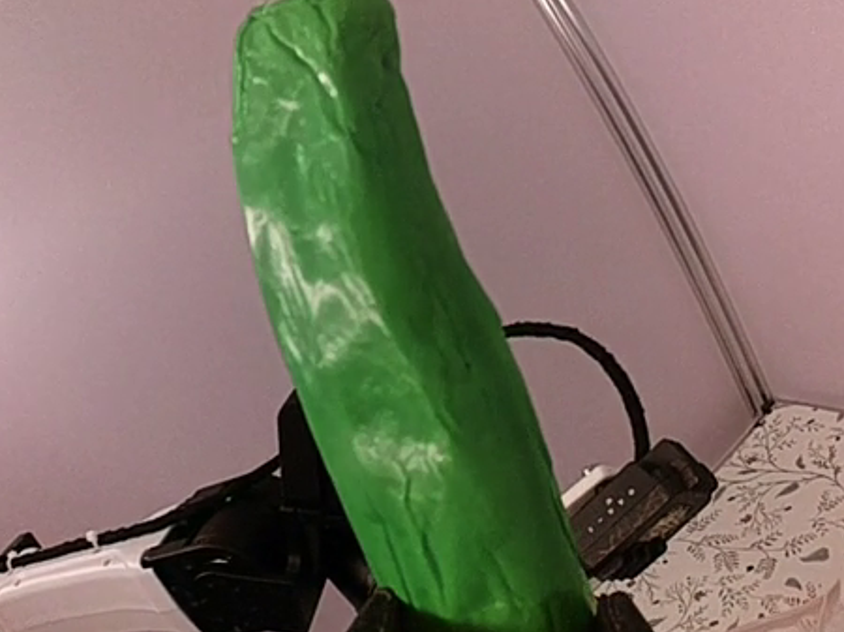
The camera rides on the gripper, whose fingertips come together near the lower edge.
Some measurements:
The green vegetable lies to the gripper's left.
From the wrist cam's viewpoint, getting the tool on the green vegetable means going up.
The gripper's remaining advance to be level with the green vegetable is 7 millimetres.
